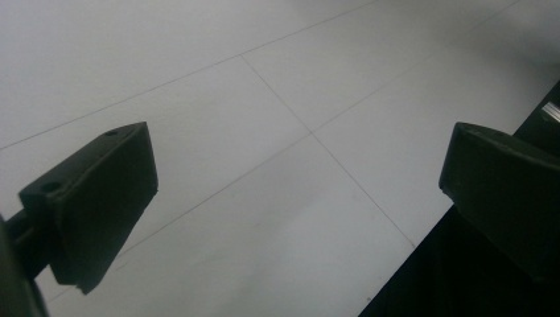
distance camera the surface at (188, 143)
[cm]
~19.0 centimeters

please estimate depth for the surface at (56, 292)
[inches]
~5.4 inches

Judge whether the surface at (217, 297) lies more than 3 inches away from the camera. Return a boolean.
True

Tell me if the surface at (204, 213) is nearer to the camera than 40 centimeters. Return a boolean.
True

